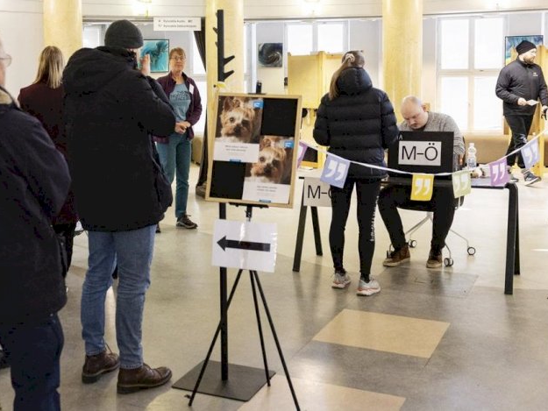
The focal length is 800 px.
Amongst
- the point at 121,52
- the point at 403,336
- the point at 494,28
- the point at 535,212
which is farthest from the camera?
the point at 494,28

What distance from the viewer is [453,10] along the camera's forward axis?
39.6 ft

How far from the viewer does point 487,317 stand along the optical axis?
4929 mm

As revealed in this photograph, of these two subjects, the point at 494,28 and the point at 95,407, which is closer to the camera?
the point at 95,407

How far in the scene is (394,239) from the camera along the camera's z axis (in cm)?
629

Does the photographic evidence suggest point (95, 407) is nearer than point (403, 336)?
Yes

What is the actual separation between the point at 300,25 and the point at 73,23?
23.5 feet

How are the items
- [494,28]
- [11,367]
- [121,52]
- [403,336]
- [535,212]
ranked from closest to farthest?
[11,367] < [121,52] < [403,336] < [535,212] < [494,28]

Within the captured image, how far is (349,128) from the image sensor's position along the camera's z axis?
5.31 meters

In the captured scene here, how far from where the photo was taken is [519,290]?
5.54 metres

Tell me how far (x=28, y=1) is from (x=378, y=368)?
9.05 m

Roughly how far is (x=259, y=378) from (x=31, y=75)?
8871 mm

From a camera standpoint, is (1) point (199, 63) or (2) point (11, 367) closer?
(2) point (11, 367)

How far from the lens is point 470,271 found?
6.10m

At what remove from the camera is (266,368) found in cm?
390

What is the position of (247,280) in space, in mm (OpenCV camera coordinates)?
(-194, 556, 5882)

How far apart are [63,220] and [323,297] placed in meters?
1.78

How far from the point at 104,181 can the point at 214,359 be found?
1.23m

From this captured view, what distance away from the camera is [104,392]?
12.5ft

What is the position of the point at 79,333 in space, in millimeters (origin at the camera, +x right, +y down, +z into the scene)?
(-1143, 752, 4698)

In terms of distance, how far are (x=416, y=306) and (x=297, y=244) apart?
1.28 meters

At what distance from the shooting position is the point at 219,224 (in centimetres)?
355

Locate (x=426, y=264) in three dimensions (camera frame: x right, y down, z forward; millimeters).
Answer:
(1205, 464, 6286)
